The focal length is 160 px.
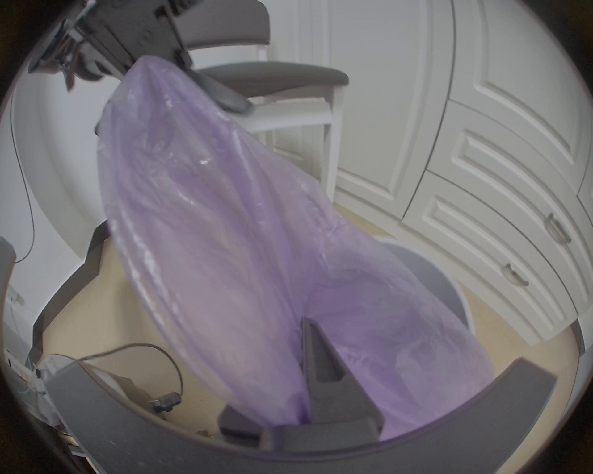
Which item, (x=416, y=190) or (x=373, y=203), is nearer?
(x=416, y=190)

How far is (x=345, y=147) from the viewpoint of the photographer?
18.35 inches

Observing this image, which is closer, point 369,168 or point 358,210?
point 369,168

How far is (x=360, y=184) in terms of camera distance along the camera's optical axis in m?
0.51

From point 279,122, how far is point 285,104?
0.107 feet

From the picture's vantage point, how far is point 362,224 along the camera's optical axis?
562mm

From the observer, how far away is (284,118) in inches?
8.14

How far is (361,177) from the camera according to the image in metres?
0.49

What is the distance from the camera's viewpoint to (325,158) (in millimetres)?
312

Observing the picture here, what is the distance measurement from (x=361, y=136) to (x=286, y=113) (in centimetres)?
30.9

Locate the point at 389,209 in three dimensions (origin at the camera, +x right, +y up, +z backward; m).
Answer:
(0.301, 0.091, -0.470)

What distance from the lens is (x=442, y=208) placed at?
332 millimetres

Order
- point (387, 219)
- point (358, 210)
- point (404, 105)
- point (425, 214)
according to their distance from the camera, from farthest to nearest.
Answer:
point (358, 210) > point (387, 219) > point (425, 214) > point (404, 105)

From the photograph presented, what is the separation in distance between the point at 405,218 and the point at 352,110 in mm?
365

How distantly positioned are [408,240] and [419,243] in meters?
0.04

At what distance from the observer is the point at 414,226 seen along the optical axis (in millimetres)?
427

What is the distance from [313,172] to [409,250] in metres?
0.54

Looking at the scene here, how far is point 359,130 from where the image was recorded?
39.9 cm

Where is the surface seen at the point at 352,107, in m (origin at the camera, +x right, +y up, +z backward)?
(0.163, 0.374, -0.365)

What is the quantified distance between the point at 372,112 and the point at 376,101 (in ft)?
0.10

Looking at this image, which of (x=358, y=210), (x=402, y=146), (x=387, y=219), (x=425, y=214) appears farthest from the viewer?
(x=358, y=210)

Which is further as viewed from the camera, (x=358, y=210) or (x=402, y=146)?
(x=358, y=210)

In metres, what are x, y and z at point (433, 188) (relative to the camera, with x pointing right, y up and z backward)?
(0.359, 0.128, -0.328)
